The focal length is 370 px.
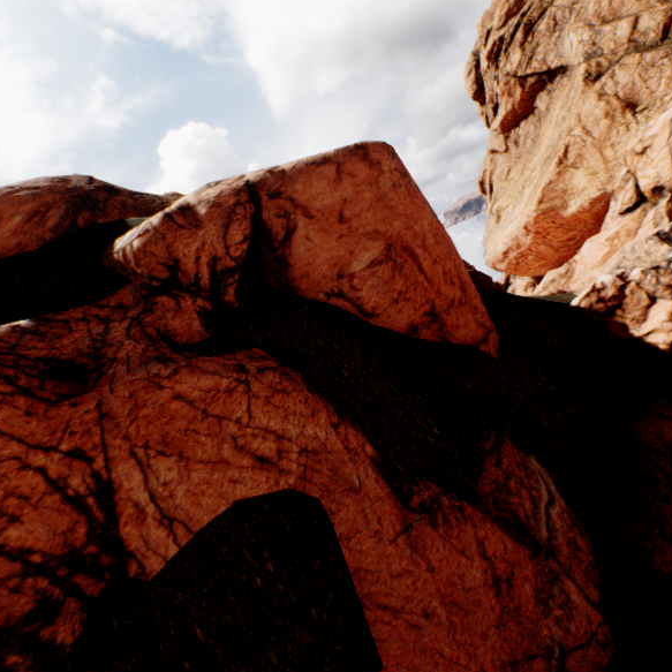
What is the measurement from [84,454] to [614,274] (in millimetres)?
12136

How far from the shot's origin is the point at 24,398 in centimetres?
429

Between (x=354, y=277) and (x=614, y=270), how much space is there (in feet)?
27.9

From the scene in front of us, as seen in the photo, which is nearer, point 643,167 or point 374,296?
point 374,296

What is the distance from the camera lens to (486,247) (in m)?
33.6

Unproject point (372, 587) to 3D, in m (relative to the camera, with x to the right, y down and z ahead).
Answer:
(0.45, 3.01, 4.47)

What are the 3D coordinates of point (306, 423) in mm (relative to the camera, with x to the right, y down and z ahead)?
(-412, 1210, 5160)

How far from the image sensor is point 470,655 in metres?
4.26

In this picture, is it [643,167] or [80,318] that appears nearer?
[80,318]

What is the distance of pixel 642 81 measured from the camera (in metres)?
21.9

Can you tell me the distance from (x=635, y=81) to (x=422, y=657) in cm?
3178

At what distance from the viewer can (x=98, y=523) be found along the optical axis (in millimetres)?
4134

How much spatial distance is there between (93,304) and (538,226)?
29.2 m

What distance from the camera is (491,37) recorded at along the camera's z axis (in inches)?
1217

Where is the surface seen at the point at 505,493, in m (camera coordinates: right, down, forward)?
(2.57, 2.38, 5.56)

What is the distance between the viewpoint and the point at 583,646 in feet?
15.5

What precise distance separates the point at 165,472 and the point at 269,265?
3.72 metres

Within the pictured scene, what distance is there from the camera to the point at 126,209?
8.68m

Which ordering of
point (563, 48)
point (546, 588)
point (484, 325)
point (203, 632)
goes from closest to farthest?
1. point (203, 632)
2. point (546, 588)
3. point (484, 325)
4. point (563, 48)

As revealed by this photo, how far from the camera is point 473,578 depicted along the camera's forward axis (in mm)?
4610

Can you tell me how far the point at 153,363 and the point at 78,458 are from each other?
1.39 metres

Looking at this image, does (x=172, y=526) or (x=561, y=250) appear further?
(x=561, y=250)

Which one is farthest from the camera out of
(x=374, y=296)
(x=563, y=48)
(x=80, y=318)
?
(x=563, y=48)
